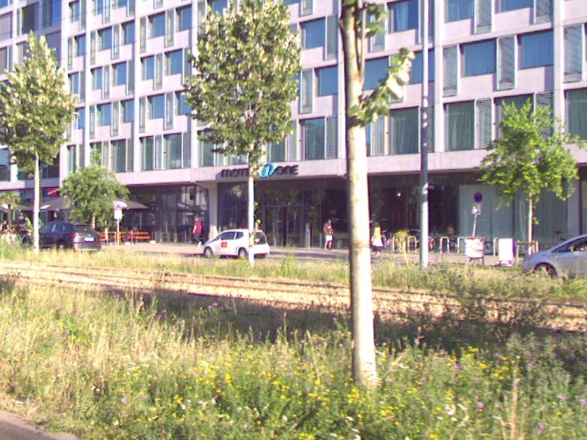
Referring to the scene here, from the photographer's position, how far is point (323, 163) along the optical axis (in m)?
43.3

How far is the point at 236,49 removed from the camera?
20.3 m

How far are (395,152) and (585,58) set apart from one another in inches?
400

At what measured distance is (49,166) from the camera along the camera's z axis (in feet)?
87.1

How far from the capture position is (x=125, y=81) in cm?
5356

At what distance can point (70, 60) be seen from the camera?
57925 mm

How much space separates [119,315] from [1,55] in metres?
66.1

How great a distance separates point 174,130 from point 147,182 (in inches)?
165

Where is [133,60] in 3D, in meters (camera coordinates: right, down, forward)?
(-11.55, -11.19, 53.26)

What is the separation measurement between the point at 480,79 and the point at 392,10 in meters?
34.6

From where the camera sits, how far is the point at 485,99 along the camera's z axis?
3797 cm

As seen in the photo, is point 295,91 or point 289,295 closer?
point 289,295

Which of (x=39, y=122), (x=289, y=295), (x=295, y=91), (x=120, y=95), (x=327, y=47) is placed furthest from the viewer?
(x=120, y=95)

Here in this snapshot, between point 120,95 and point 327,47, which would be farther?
point 120,95

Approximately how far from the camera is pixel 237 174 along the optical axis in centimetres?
4716

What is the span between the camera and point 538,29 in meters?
36.5

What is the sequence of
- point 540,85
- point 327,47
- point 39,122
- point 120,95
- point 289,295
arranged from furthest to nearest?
1. point 120,95
2. point 327,47
3. point 540,85
4. point 39,122
5. point 289,295

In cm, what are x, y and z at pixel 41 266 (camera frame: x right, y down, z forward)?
(-715, 129, 2071)

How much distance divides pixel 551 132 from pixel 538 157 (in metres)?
6.97

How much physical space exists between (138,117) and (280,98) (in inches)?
1394

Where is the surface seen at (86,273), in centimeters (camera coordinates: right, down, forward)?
(-523, 131, 1857)

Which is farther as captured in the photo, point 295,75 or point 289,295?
point 295,75

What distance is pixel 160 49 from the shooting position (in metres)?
51.6
